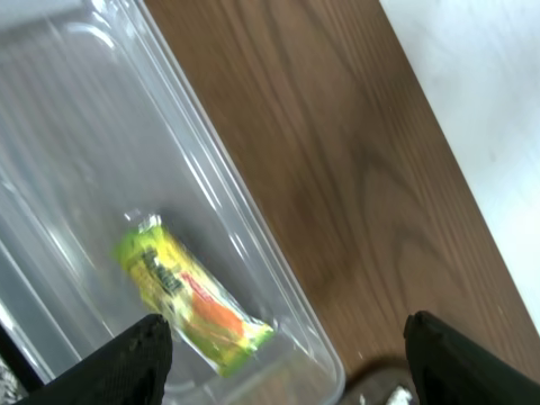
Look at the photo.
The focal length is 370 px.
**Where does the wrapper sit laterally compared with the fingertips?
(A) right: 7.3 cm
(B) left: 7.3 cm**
B

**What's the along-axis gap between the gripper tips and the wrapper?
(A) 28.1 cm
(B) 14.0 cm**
B

